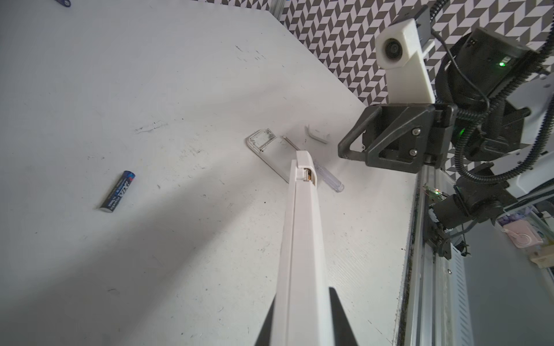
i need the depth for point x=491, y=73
20.1cm
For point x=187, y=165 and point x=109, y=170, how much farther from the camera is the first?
4.4cm
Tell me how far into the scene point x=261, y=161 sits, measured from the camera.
31.1cm
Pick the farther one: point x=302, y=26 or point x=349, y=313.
Point x=302, y=26
